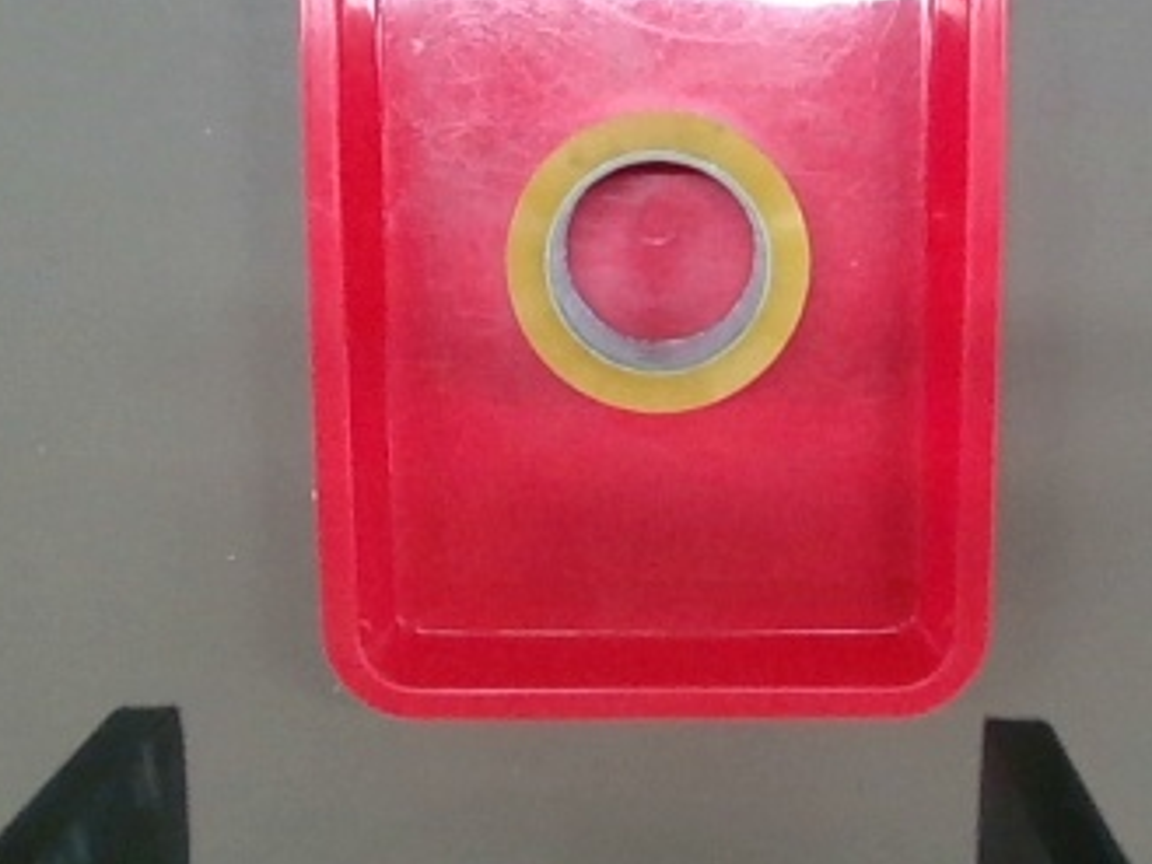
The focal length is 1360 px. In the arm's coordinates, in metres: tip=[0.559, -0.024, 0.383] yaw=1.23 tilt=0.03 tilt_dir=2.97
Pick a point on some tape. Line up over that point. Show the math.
Tape: at (656, 376)
Spot straight below the gripper: (654, 321)
Error right in the image: about 0.002 m
Error up in the image: about -0.013 m
Image right, in the arm's axes = (cos(yaw), sin(yaw)) = (cos(1.23), sin(1.23)) = (0.334, 0.942)
Image up, in the arm's axes = (-sin(yaw), cos(yaw)) = (-0.942, 0.334)
Move = error right * image right + error up * image up = 0.002 * (0.334, 0.942) + (-0.013) * (-0.942, 0.334) = (0.013, -0.002) m
Target = tip + move = (0.559, -0.024) + (0.013, -0.002) = (0.572, -0.026) m
Distance to move = sqrt(0.013^2 + (-0.002)^2) = 0.013 m
Lined up before moving (within 0.02 m)? 0.013 < 0.02, so yes
